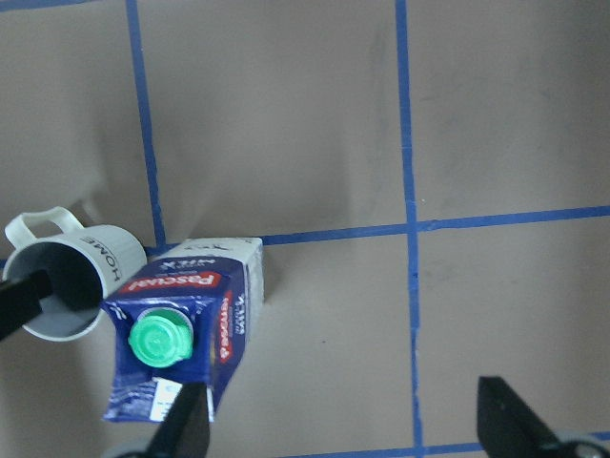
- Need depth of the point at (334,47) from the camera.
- 406 mm
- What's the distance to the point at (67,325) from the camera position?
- 367 mm
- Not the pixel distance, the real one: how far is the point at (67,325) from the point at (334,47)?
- 335 mm
